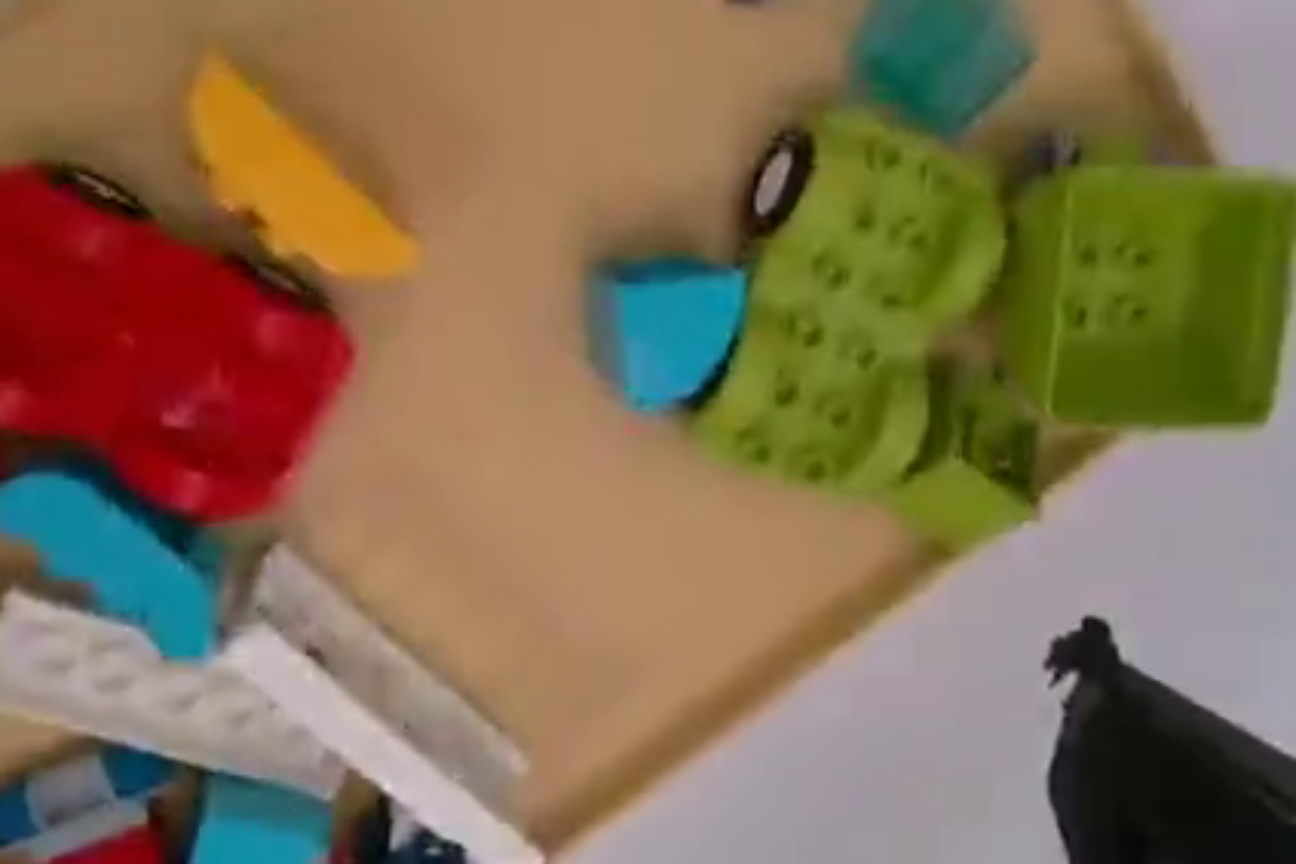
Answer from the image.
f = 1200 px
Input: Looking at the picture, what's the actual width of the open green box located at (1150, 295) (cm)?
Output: 7.1
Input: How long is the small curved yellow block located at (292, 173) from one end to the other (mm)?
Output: 60
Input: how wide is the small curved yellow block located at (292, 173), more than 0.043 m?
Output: no
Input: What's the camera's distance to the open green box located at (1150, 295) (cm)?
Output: 30.6
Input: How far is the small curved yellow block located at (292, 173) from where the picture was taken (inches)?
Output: 10.6
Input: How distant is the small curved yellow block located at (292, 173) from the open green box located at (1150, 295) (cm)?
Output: 21.9
